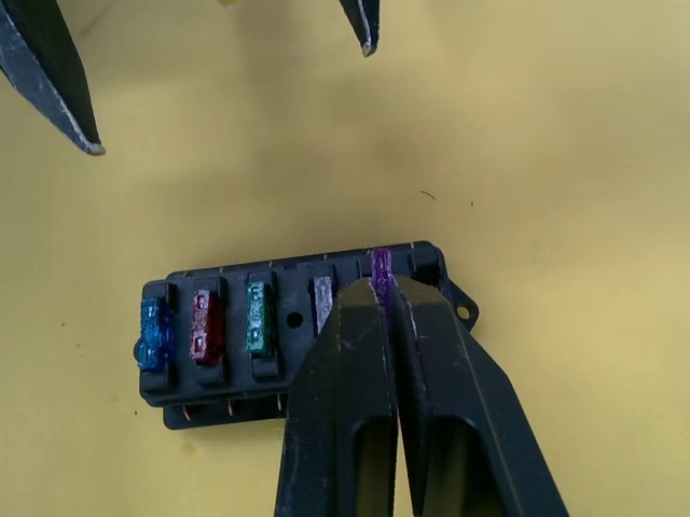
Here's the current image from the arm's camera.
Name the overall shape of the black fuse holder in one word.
Rectangular
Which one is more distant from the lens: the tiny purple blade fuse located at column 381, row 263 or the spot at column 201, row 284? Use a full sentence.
Given the tiny purple blade fuse located at column 381, row 263 and the spot at column 201, row 284, the farther one from the lens is the spot at column 201, row 284.
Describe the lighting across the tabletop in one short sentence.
The lighting is uneven, with a brighter area toward the right and darker shading elsewhere.
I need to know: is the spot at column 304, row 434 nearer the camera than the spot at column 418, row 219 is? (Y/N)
Y
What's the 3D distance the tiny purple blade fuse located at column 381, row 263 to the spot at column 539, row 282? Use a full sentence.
The distance separating the tiny purple blade fuse located at column 381, row 263 and the spot at column 539, row 282 is roughly 2.9 inches.
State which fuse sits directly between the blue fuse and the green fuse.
The red fuse
